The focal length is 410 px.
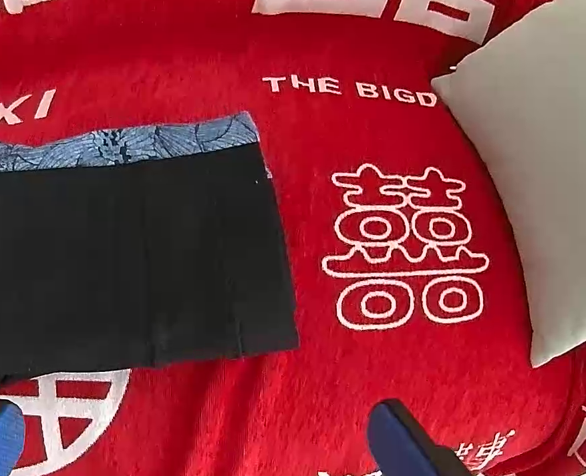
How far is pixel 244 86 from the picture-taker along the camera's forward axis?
445 mm

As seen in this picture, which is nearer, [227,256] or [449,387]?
[227,256]

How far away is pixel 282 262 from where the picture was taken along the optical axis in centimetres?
28.4

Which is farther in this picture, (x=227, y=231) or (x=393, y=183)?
(x=393, y=183)

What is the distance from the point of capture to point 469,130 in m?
0.47

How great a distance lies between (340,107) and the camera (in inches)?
17.88

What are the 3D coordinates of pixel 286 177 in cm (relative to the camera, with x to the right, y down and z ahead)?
(-0.5, -5.8, 39.5)

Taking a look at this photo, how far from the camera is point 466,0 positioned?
0.44 metres

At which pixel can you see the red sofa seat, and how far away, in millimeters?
(339, 398), 328 millimeters

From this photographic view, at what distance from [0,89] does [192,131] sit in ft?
1.05

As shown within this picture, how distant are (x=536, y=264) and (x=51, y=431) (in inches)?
19.69

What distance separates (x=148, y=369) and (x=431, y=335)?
10.08 inches

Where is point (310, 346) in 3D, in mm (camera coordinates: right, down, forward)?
(16, 89, 335)

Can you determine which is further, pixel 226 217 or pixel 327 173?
pixel 327 173

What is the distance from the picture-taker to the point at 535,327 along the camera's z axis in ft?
1.27

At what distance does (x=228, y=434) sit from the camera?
0.30 m

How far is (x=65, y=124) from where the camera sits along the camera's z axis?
389 mm

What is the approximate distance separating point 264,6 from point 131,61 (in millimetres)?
168
